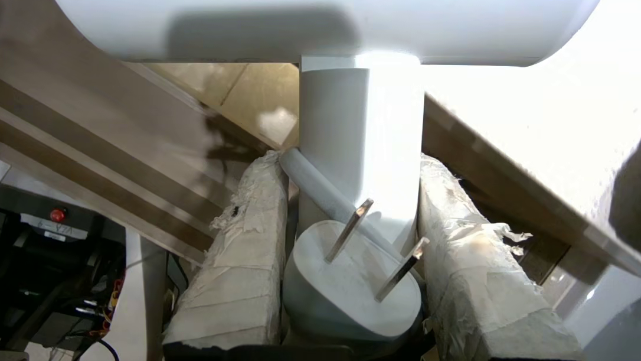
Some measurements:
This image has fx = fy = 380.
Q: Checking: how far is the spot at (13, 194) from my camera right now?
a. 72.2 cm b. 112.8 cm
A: a
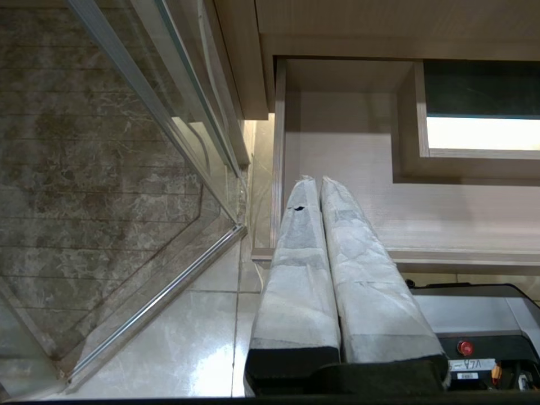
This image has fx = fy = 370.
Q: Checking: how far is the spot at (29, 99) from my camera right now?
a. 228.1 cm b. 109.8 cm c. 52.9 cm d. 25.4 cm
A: b
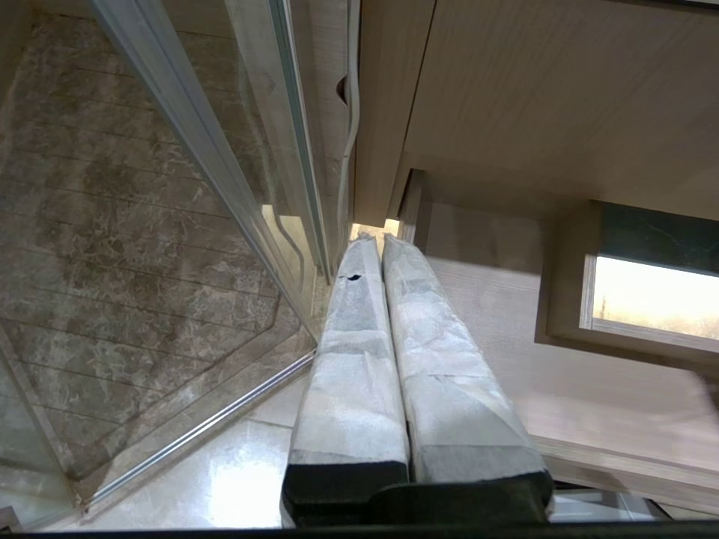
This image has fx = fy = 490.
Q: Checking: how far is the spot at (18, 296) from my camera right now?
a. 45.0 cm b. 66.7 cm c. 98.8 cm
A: c
